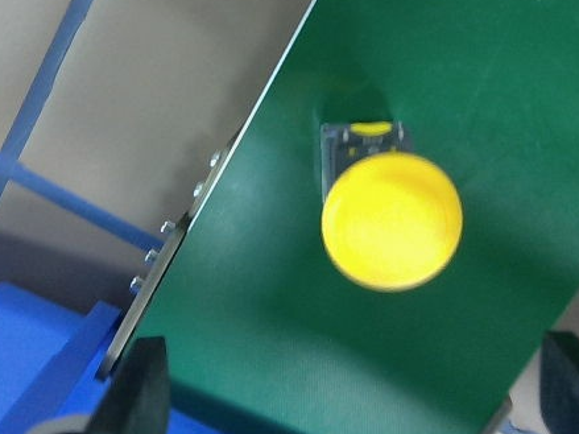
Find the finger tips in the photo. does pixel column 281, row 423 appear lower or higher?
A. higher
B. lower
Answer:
B
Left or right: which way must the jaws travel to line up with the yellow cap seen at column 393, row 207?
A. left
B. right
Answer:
B
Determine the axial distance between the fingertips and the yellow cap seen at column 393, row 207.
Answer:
1.6 centimeters
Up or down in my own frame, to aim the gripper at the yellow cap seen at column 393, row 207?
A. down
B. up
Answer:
B
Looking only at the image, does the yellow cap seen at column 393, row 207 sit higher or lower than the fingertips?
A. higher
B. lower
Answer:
A
